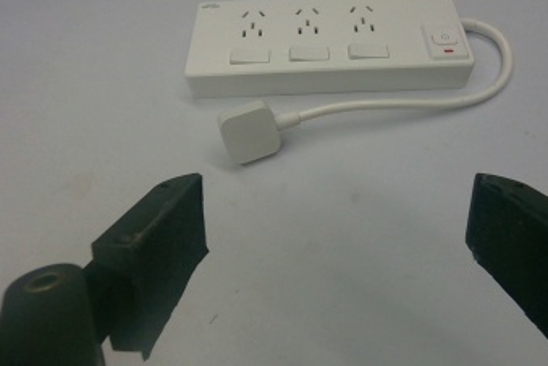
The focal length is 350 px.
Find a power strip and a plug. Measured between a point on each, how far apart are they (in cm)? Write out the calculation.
Power strip: at (367, 42), depth ≈ 26.4 cm
Plug: at (248, 125), depth ≈ 22.4 cm
Difference in the image plane ≈ 10.8 cm
Depth difference = 26.4 - 22.4 = 4.0 cm
Distance = sqrt(difference in the image plane^2 + depth difference^2) = sqrt(10.8^2 + 4.0^2) = 11.5 cm
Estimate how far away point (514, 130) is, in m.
0.249
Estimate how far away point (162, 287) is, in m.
0.075
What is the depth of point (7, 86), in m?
0.294
